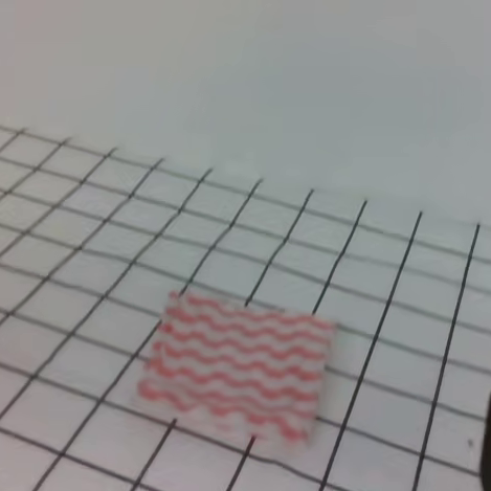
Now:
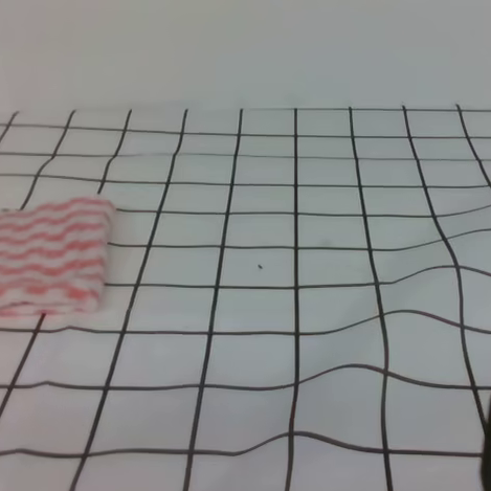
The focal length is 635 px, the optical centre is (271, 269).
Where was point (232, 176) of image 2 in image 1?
[456, 310]
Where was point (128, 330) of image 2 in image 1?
[328, 482]
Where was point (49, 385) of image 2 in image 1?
out of view
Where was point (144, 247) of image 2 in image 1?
[356, 380]
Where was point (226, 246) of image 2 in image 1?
[438, 404]
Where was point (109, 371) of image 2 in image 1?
out of view
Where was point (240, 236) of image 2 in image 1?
[453, 394]
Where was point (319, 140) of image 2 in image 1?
out of view
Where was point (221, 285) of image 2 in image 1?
[426, 455]
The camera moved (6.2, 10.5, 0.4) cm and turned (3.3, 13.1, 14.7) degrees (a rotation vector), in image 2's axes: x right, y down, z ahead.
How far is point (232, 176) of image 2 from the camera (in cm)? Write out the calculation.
In image 1: (456, 310)
Lens distortion: small
Corrected for the turn = (456, 310) rotated by (-3.3, -13.1, -14.7) degrees = (316, 316)
Parallax in y = 316 - 176 = 140 px
Pixels from centre = 316 - 269 = 47 px
Depth = (focal length × move down - pixels from centre × move ahead) / parallax = (635 × 10.5 - 47 × 0.4) / 140 = (6667.5 - 18.8) / 140 = 6648.7 / 140 = 47.5 cm
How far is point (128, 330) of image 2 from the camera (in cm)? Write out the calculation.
In image 1: (328, 482)
Lens distortion: small
Corrected for the turn = (328, 482) rotated by (-3.3, -13.1, -14.7) degrees = (242, 519)
Parallax in y = 519 - 330 = 189 px
Pixels from centre = 519 - 269 = 250 px
Depth = (focal length × move down - pixels from centre × move ahead) / parallax = (635 × 10.5 - 250 × 0.4) / 189 = (6667.5 - 100) / 189 = 6567.5 / 189 = 34.7 cm
